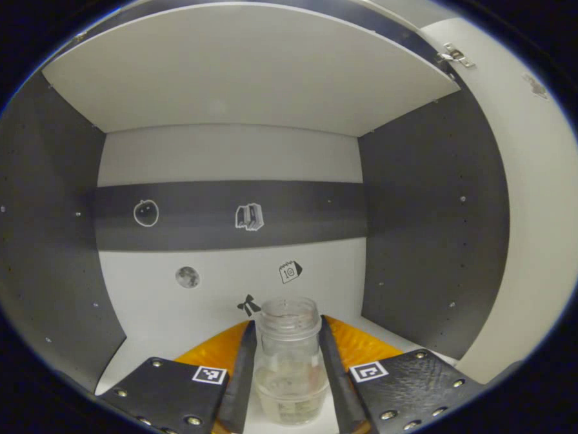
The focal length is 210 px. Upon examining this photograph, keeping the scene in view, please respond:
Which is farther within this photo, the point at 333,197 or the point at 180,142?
the point at 333,197

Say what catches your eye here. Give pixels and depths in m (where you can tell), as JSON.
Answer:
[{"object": "cabinet", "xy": [430, 225], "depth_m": 0.255}, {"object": "bottle", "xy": [288, 360]}]

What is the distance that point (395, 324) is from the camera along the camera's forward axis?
0.31 metres

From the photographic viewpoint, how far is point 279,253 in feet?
1.11

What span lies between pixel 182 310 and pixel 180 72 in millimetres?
396

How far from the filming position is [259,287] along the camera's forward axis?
326mm

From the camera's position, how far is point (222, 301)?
30.7 centimetres

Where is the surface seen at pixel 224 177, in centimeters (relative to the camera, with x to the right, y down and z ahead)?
(-10.4, -7.2, 31.4)

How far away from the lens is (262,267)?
1.078 feet

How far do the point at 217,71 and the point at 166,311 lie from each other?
16.21 inches

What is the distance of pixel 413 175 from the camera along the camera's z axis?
0.28m

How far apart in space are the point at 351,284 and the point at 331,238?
0.405 feet

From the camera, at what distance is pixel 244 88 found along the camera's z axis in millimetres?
216

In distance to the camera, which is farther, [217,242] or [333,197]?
[333,197]

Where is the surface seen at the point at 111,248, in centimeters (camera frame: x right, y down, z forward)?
(-29.8, 6.3, 24.9)

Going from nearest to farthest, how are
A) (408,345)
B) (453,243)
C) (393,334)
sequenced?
(453,243) < (408,345) < (393,334)

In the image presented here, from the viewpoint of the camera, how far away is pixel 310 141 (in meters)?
0.36

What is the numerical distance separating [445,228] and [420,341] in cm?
22.3
